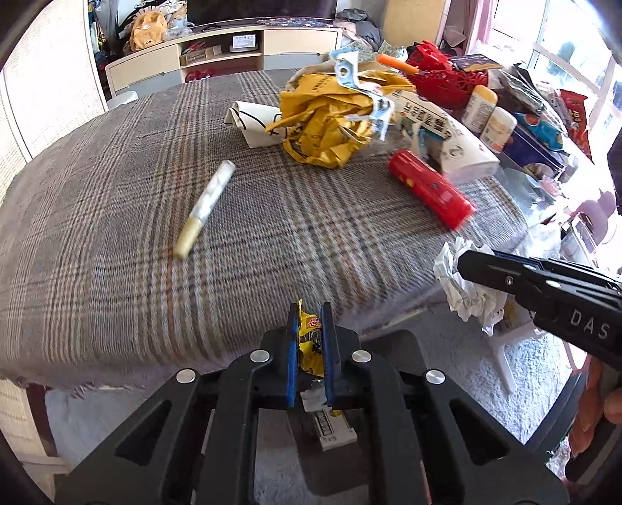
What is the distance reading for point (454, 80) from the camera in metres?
0.321

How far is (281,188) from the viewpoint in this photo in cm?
19.8

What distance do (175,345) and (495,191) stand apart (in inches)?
14.71

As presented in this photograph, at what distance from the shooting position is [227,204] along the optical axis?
7.17 inches

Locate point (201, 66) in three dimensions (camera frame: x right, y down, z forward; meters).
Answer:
(-0.704, -1.176, 1.071)

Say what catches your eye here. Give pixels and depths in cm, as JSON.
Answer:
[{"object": "yellow wrapper", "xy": [311, 342], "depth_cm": 10.9}]

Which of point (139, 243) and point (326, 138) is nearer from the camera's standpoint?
point (139, 243)

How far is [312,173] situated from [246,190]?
0.062 metres

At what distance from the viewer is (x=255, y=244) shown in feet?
0.539

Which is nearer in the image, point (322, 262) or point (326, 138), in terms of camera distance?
point (322, 262)

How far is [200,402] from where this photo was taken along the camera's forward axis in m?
0.059

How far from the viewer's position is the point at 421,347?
50.0 cm

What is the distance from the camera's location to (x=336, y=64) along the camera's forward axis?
0.141 metres

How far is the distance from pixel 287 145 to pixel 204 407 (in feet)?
0.704

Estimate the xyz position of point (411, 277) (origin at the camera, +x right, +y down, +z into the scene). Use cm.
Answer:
(7.2, 2.0, 16.1)

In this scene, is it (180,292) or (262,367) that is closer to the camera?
(262,367)

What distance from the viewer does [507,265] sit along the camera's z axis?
0.096 meters

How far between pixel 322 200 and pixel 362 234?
0.143 ft
